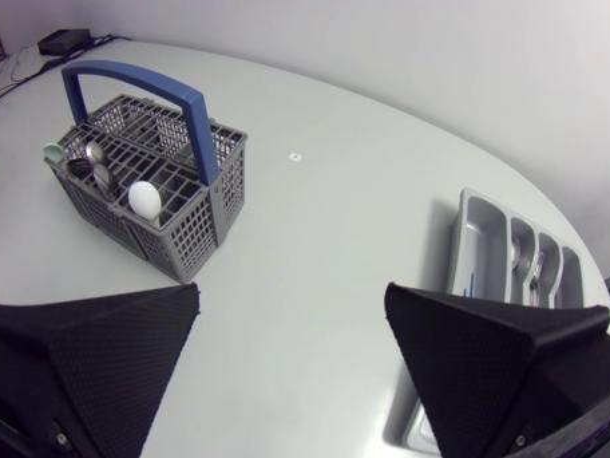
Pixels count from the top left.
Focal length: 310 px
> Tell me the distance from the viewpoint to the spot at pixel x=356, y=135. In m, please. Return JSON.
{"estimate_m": 0.529}
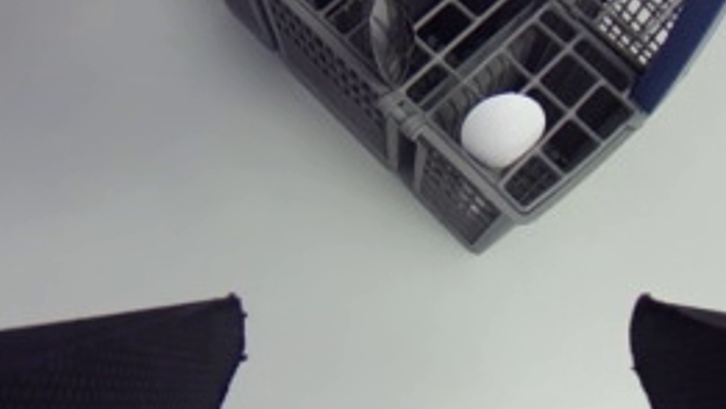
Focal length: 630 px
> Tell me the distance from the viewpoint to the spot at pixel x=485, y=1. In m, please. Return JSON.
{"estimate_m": 0.236}
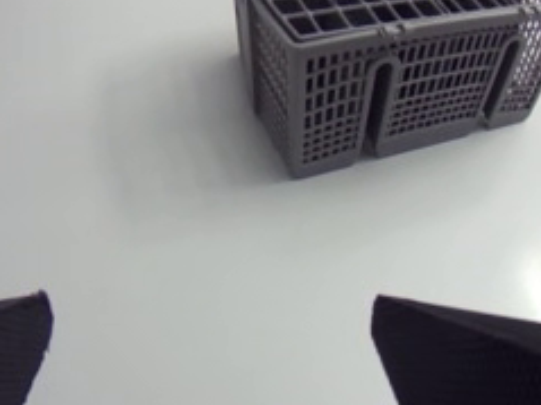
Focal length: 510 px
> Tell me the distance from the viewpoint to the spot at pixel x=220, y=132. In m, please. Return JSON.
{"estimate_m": 0.373}
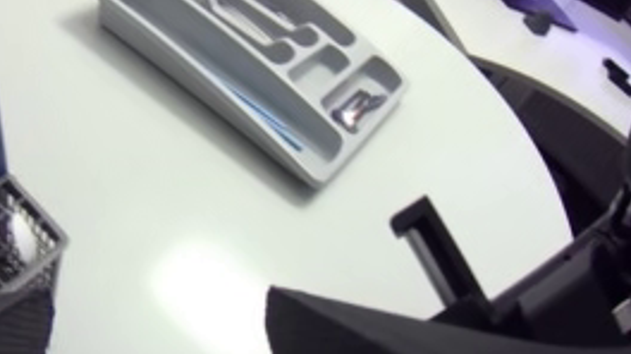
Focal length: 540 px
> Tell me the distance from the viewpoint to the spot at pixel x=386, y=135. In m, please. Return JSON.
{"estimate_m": 0.705}
